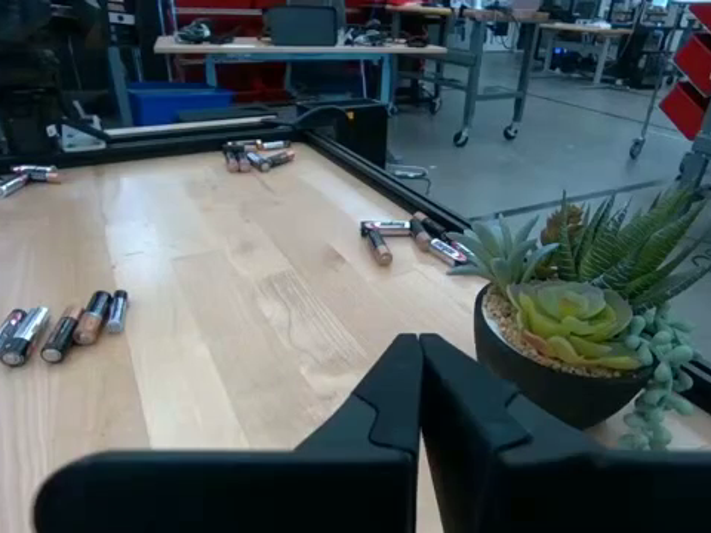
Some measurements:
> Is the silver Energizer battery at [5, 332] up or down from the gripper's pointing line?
down
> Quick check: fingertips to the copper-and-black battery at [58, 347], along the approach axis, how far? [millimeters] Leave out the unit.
171
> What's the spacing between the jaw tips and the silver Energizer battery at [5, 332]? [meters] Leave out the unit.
0.331
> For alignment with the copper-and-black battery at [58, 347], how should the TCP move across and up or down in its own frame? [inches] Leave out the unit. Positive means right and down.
(-8.3, 3.9)
